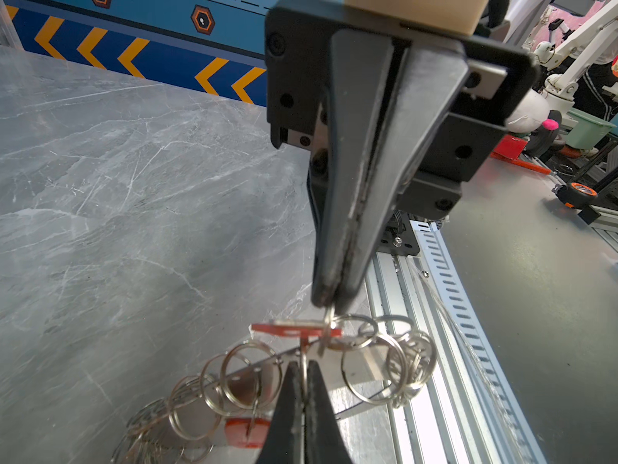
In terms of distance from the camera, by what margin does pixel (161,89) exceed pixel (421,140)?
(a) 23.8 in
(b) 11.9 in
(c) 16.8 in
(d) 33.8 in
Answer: (c)
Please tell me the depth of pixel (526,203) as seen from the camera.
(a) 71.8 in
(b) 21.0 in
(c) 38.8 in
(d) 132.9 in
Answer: (b)
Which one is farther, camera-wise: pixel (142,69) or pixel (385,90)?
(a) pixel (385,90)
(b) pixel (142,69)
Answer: (b)
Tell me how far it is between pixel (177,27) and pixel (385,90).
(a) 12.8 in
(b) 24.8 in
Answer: (b)
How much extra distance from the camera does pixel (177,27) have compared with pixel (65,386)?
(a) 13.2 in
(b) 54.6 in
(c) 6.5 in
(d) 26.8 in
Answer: (a)
